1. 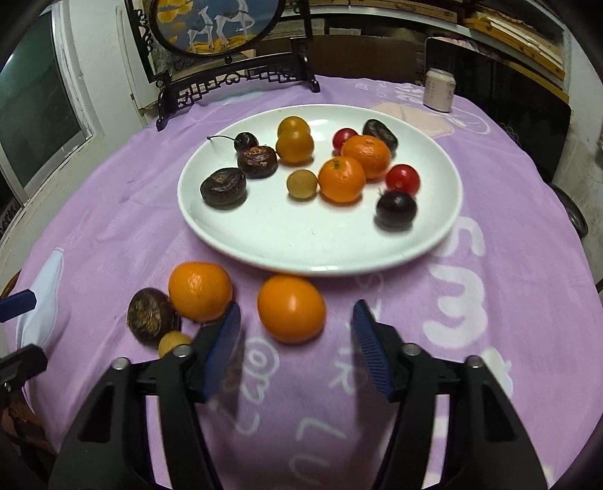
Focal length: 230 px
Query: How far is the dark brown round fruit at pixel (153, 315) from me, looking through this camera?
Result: Depth: 12.1 centimeters.
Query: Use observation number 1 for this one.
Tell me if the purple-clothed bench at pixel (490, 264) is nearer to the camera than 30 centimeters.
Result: Yes.
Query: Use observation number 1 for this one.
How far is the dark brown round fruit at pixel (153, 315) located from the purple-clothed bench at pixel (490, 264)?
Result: Around 24.5 centimeters.
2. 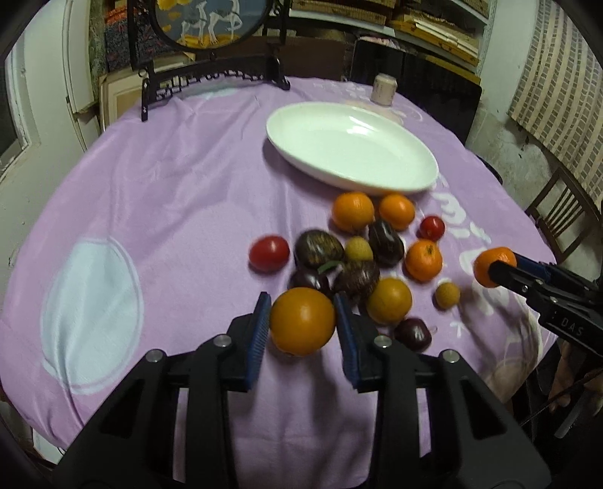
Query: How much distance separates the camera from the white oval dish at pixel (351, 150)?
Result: The white oval dish at pixel (351, 150) sits about 32.0 centimeters away.
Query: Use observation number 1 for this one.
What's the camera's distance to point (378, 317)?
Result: 13.1 centimeters, roughly.
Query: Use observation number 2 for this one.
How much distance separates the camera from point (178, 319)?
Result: Somewhere near 14.7 centimeters.
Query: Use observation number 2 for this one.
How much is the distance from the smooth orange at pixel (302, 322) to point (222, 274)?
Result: Best guess: 9.7 centimeters.
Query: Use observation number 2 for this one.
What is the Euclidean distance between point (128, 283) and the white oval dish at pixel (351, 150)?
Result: About 32.3 centimeters, straight-line.
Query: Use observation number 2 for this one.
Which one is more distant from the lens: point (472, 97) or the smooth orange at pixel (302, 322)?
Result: Point (472, 97).
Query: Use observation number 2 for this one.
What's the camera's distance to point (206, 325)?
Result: Estimated at 14.8 centimeters.
